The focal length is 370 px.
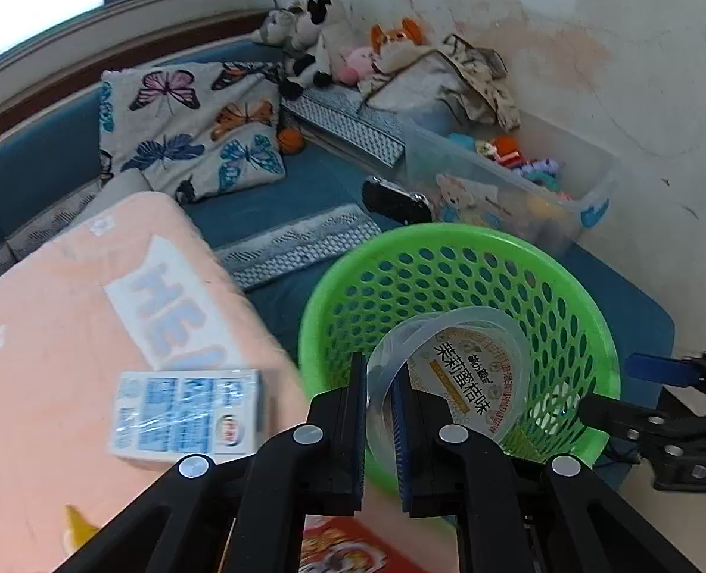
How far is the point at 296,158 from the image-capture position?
1090 mm

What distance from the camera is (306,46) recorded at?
1.022 m

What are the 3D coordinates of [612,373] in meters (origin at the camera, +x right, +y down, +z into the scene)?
(0.213, 0.075, 0.241)

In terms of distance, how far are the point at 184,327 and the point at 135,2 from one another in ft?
5.882

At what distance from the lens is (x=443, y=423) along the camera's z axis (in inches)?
3.55

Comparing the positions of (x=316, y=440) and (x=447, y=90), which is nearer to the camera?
(x=316, y=440)

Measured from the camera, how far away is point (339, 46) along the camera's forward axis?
3.165ft

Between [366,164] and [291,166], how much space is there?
0.241 metres

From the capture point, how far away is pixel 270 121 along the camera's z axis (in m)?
1.063

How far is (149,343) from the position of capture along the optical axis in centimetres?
28.7

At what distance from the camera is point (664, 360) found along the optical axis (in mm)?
180

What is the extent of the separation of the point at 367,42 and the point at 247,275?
831 mm

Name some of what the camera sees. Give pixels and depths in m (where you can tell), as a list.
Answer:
- pink blanket (16, 343)
- blue-and-white carton (187, 418): 0.201 m
- green mesh basket (494, 249)
- printed lid (457, 379): 0.141 m

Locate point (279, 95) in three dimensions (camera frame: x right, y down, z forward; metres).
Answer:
(-0.252, -0.627, 1.078)

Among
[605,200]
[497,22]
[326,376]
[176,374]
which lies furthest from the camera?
[497,22]

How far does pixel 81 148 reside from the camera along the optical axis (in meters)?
0.827

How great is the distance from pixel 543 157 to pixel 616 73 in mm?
292

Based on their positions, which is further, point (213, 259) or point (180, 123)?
point (180, 123)
